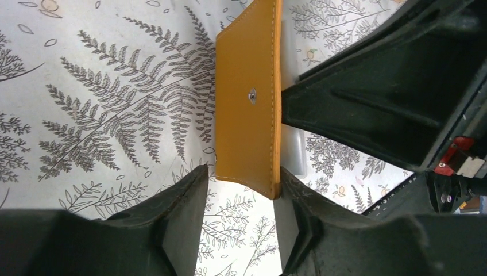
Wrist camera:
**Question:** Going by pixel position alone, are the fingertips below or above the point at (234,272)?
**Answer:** above

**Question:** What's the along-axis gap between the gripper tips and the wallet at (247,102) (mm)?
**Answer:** approximately 27 mm

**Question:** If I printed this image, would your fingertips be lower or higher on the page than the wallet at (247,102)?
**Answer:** lower

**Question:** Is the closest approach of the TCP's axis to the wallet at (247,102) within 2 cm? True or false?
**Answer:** false

